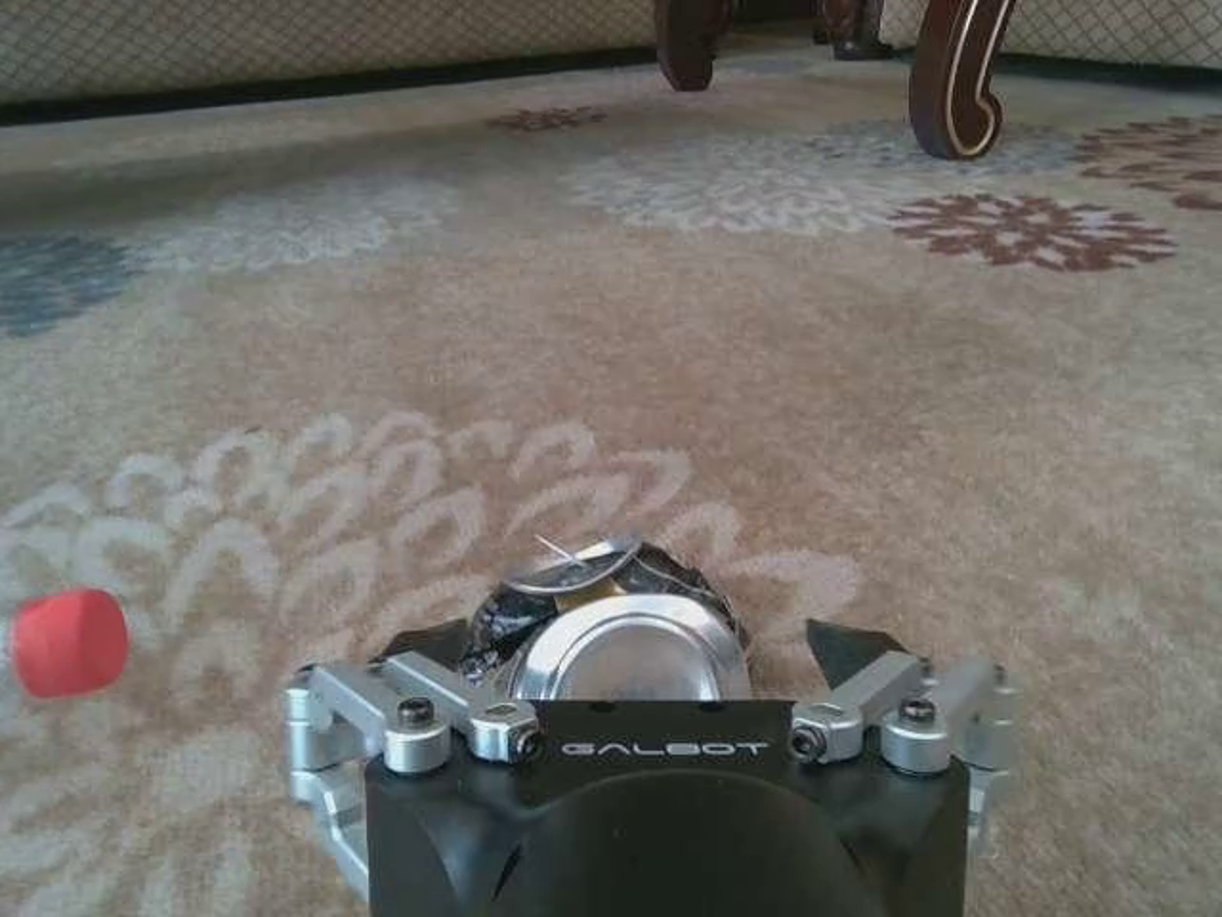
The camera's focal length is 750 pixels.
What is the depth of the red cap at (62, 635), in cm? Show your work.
Physical span ≈ 3.1 cm
Endpoints: (56, 594), (73, 696)
Apparent span = √((73 - 56)² + (696 - 594)²) = 103 px
Distance from the camera = focal length × physical span / apparent span = 750 × 3.1 / 103 = 22.6 cm
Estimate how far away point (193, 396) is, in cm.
44.1
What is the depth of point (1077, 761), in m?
0.217
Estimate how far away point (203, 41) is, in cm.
144.2
